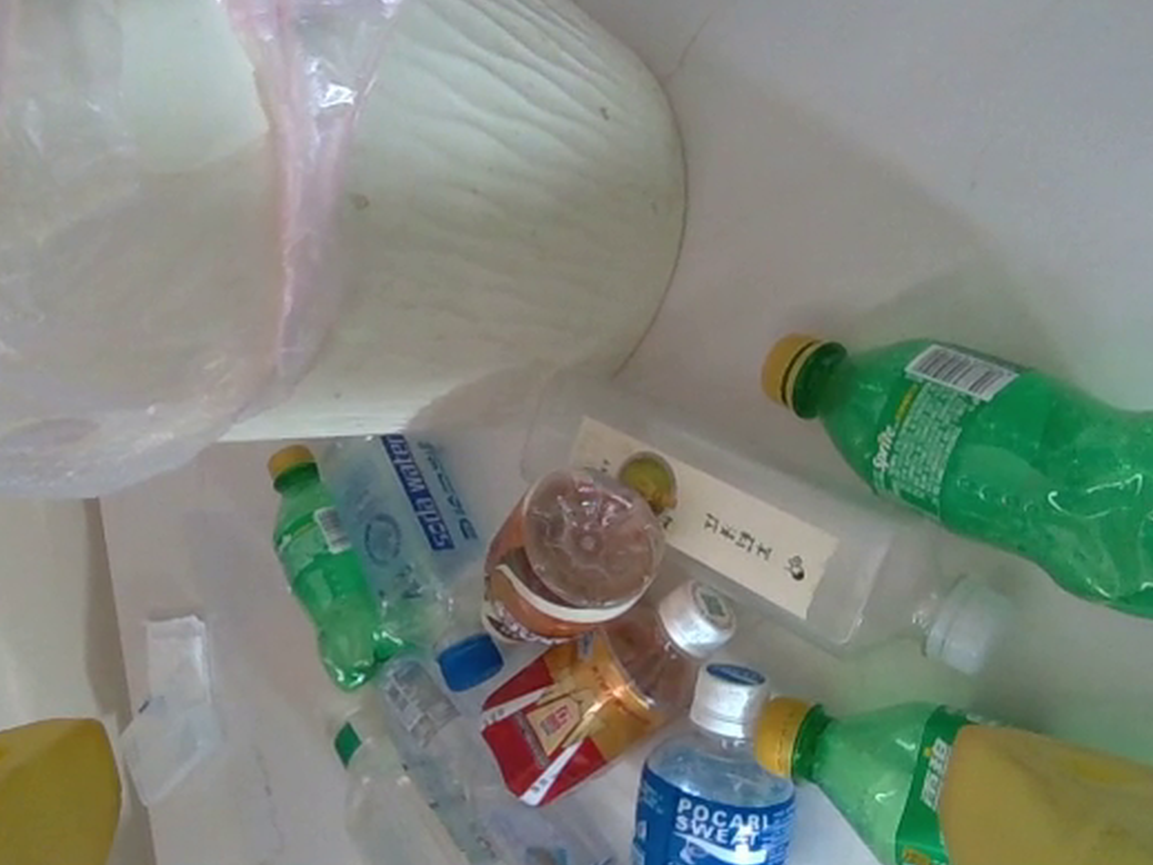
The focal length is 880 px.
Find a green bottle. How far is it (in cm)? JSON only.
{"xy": [1111, 496], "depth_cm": 25.1}
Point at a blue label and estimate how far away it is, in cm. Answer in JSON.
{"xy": [712, 854], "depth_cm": 33.4}
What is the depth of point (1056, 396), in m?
0.269
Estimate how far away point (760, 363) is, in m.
0.387
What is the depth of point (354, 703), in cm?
57.2
